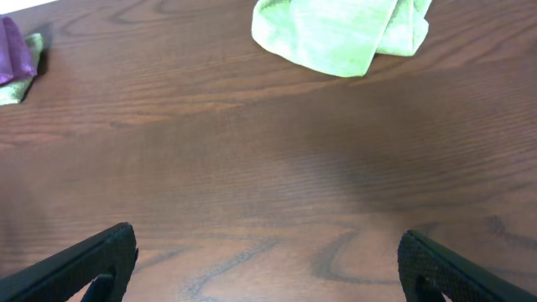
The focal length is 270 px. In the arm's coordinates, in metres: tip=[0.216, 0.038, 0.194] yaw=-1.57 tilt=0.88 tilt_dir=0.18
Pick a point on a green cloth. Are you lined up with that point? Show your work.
Green cloth: pixel (327, 33)
Where the gripper would land if lowered vertically: (310, 267)
Gap right in the picture ≈ 0.043 m
Gap up in the picture ≈ 0.283 m
Picture right, in the arm's axes = (cos(yaw), sin(yaw)) = (cos(-1.57), sin(-1.57)) = (0.001, -1.000)
Picture up, in the arm's axes = (-sin(yaw), cos(yaw)) = (1.000, 0.001)
Move = gap right × picture right + gap up × picture up = 0.043 × (0.001, -1.000) + 0.283 × (1.000, 0.001) = (0.283, -0.043) m
Target = tip + move = (0.216, 0.038) + (0.283, -0.043) = (0.499, -0.005) m
Distance to move = √(0.283² + (-0.043)²) = 0.286 m
Lined up (within 0.02 m)? 0.286 ≥ 0.02, so no
